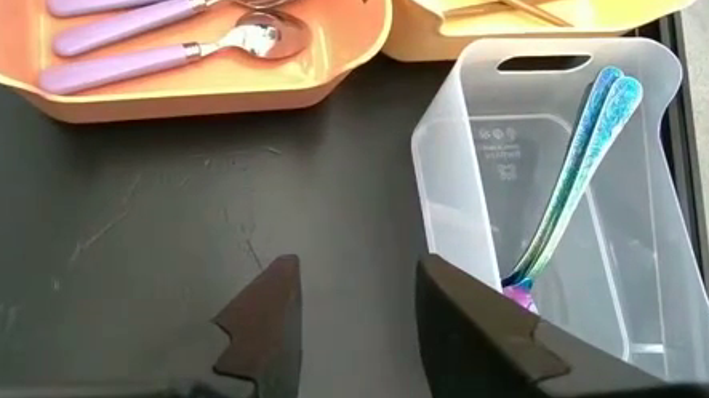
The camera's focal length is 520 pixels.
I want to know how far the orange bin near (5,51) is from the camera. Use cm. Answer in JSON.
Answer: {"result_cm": 25.0}
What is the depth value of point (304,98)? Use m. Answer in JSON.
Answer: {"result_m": 0.293}
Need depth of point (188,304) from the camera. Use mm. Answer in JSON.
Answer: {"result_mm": 278}
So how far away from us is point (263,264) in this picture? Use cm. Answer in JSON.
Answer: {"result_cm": 29.5}
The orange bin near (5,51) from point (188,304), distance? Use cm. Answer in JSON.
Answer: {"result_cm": 16.3}
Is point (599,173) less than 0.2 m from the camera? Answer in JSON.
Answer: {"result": false}
